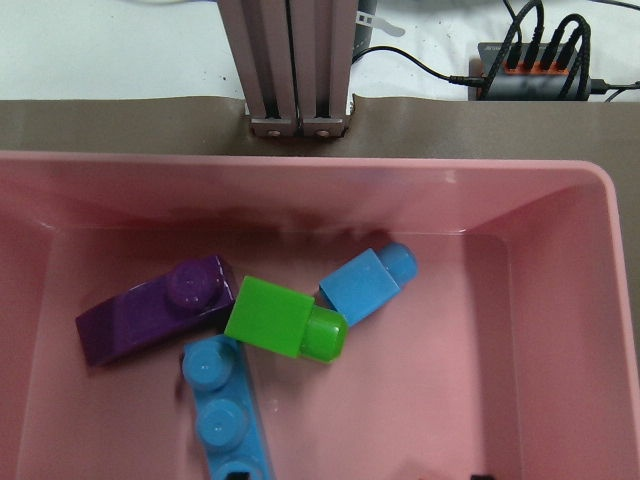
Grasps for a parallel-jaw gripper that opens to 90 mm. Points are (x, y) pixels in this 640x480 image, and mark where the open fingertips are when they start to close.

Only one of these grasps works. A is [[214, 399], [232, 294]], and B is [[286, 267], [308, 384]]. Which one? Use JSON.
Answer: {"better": "B", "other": "finger_hits_object"}

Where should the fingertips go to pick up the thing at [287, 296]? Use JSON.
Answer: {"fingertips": [[275, 373], [307, 280]]}

